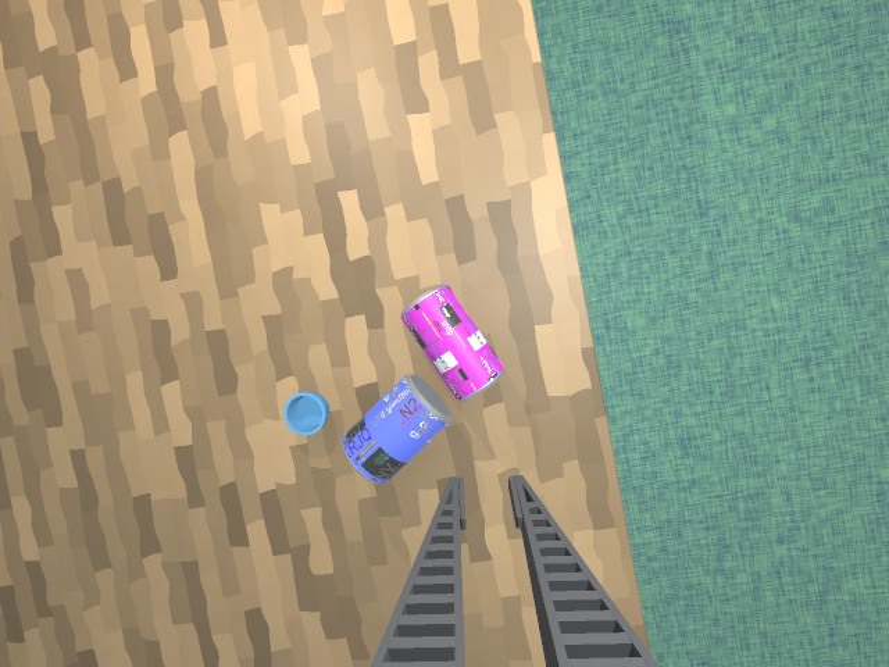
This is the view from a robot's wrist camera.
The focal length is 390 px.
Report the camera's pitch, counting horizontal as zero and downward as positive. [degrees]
85°.
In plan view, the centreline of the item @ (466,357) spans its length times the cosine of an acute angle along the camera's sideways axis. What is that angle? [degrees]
55°.
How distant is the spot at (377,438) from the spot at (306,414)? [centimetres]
13.0 centimeters.
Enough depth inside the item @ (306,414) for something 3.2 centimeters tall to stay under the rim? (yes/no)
No.
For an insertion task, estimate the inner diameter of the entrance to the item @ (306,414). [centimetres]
4.5 centimeters.
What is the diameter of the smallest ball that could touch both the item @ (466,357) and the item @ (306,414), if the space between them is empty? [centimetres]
14.1 centimeters.
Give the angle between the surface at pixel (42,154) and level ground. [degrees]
0°.
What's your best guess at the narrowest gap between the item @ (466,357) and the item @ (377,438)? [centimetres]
1.7 centimeters.
